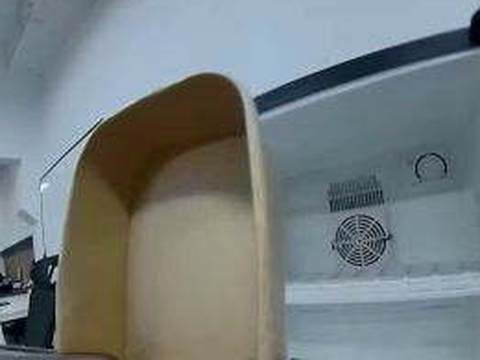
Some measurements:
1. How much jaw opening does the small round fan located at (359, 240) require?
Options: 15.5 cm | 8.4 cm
8.4 cm
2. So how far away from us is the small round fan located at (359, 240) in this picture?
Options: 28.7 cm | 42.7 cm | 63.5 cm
42.7 cm
